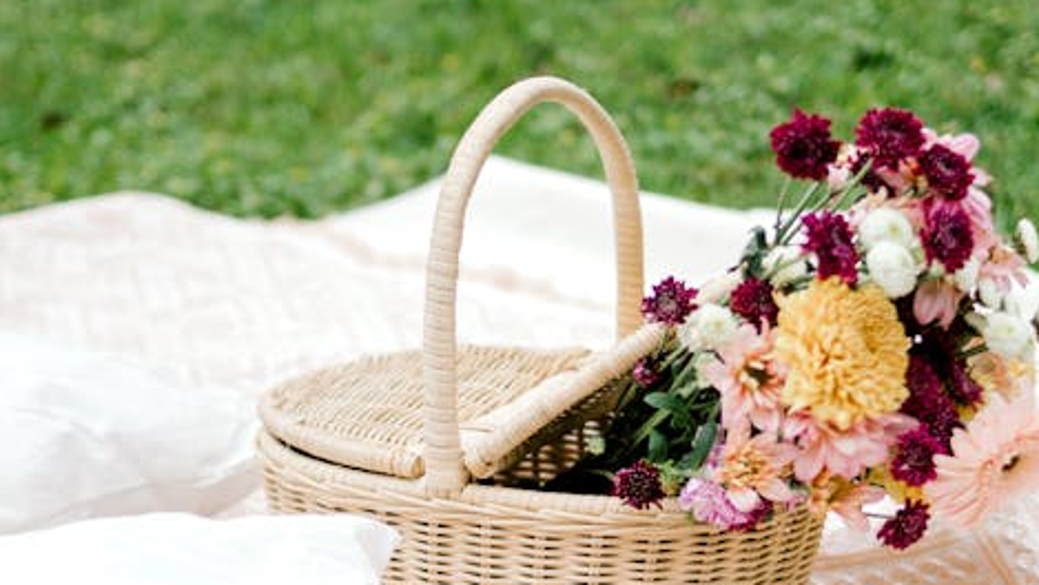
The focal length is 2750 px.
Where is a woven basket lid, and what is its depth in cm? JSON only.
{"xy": [486, 402], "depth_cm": 194.7}
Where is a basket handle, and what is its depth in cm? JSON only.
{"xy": [450, 244], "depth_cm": 175.2}
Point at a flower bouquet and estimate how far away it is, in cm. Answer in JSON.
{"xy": [851, 349], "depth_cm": 165.8}
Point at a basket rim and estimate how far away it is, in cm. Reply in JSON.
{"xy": [510, 499], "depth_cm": 176.5}
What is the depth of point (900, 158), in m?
1.703
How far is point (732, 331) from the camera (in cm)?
171.0
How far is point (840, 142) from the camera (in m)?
1.724
